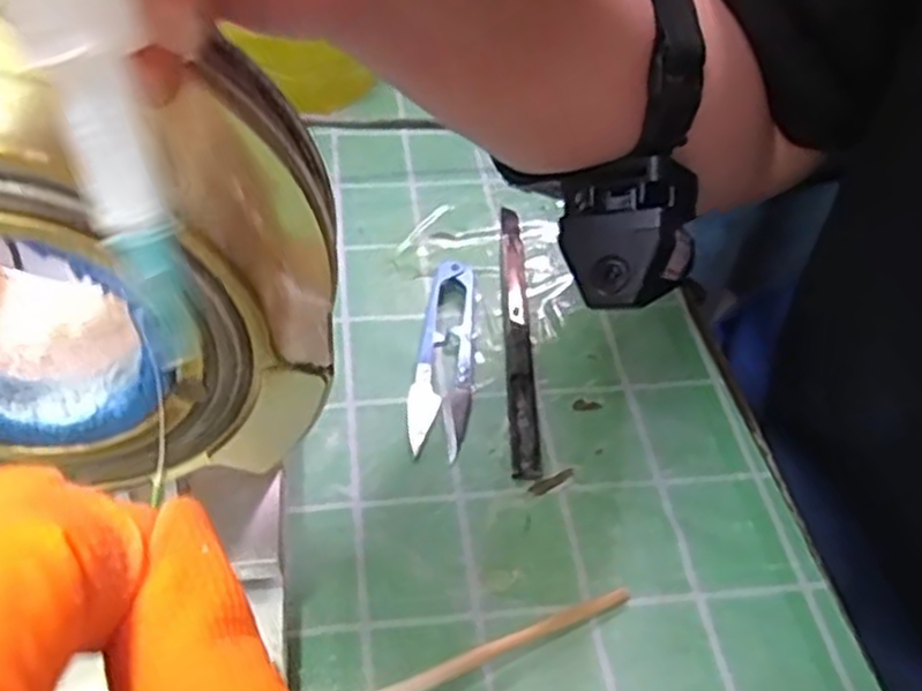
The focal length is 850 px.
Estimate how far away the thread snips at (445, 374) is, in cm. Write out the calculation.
Edge pixels: (469, 267), (447, 460)
Actual size ≈ 8.3 cm
Size in the image = √((469 − 447)² + (460 − 267)²) = 194 px
Distance = focal length × actual size / size in the image = 850 × 8.3 / 194 = 36.4 cm
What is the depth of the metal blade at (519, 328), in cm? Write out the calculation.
Edge pixels: (509, 208), (528, 481)
Actual size ≈ 12.0 cm
Size in the image = √((528 − 509)² + (481 − 208)²) = 274 px
Distance = focal length × actual size / size in the image = 850 × 12.0 / 274 = 37.2 cm
